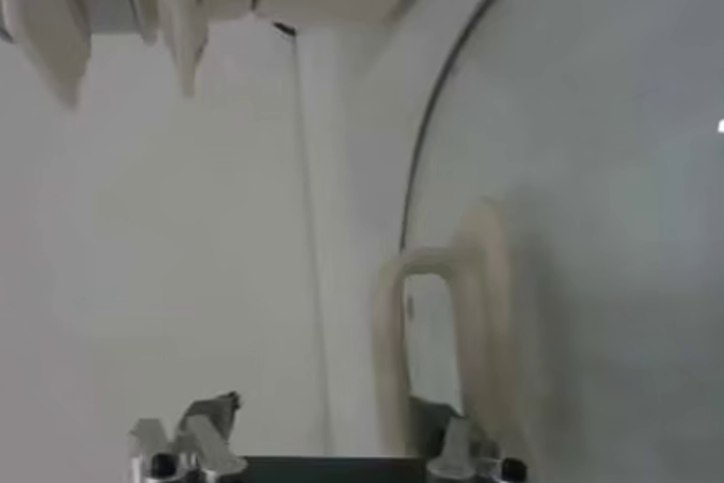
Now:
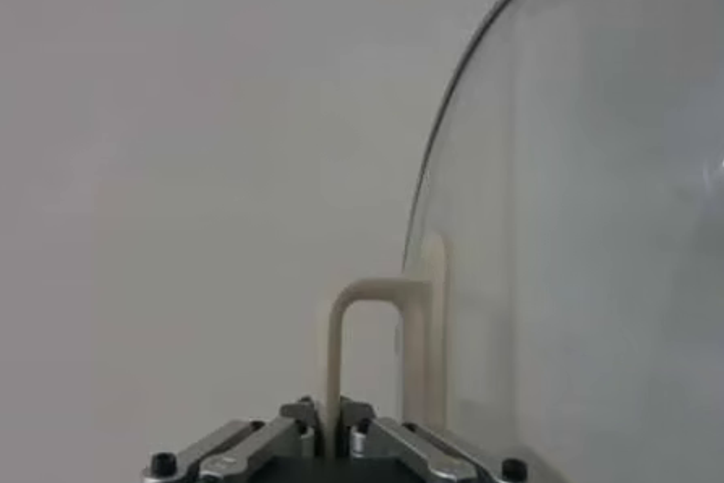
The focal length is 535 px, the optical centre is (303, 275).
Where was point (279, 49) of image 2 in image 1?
[34, 144]
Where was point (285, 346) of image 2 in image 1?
[54, 467]
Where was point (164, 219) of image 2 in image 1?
out of view
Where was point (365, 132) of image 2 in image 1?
[132, 228]
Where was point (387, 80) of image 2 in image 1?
[153, 174]
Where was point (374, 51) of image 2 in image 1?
[138, 145]
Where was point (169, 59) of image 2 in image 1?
out of view
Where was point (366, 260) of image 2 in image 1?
[141, 363]
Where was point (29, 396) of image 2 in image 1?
out of view
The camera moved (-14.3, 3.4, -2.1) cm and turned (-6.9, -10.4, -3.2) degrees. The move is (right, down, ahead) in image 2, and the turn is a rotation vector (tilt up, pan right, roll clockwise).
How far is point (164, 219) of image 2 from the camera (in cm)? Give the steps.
In image 1: out of view, so can't triangulate
Depth ≈ 62.6 cm
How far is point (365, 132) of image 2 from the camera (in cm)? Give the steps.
In image 1: (132, 228)
Lens distortion: small
With the camera's turn undone = (132, 228) rotated by (6.9, 10.4, 3.2) degrees = (237, 158)
Shift in x = 237 - 365 = -128 px
Pixels from centre = 237 - 303 = -66 px
Depth = (focal length * move right - pixels from centre * move ahead) / shift = (535 * (-14.3) - (-66) * (-2.1)) / (-128) = (-7650.5 - 138.6) / (-128) = -7789.1 / (-128) = 60.9 cm
